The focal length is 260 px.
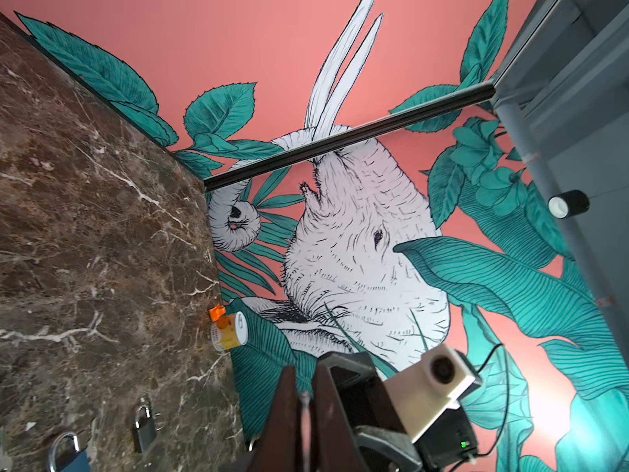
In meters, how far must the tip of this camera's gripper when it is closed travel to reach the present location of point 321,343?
0.708

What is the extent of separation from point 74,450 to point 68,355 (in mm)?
93

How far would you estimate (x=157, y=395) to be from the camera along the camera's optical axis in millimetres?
422

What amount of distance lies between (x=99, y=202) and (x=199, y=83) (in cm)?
30.5

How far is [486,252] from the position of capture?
2.472ft

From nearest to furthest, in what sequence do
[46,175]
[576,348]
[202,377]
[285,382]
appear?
[285,382] → [46,175] → [202,377] → [576,348]

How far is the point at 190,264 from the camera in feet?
2.018

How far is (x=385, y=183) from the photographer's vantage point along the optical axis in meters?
0.830

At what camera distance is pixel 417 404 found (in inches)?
10.09

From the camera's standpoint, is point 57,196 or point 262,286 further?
point 262,286

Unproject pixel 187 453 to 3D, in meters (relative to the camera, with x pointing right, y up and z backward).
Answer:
(-0.219, -0.350, -0.457)

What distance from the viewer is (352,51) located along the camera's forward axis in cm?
58.8

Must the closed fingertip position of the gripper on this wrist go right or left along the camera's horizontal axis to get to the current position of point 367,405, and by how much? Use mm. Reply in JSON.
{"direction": "right", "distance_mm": 54}

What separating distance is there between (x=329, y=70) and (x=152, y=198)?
1.573ft

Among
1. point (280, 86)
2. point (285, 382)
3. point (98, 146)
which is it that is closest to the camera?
point (285, 382)

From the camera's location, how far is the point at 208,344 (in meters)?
0.606

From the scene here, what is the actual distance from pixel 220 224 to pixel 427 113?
2.436 ft

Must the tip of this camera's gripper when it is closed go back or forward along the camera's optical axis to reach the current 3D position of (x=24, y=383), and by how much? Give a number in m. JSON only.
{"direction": "forward", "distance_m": 0.160}

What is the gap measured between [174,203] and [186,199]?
0.203 ft

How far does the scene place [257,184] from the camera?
88.0 centimetres

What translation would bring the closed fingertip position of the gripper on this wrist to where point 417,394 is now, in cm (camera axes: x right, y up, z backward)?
(10.1, -9.2, -16.3)

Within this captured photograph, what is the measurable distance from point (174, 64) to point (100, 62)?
119mm

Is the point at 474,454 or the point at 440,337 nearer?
the point at 474,454

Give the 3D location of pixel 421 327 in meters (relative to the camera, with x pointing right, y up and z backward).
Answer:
(0.289, -0.232, -0.739)

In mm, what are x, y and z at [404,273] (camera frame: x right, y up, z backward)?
(256, -98, -771)

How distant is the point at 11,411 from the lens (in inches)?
9.50

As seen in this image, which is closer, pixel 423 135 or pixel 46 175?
pixel 46 175
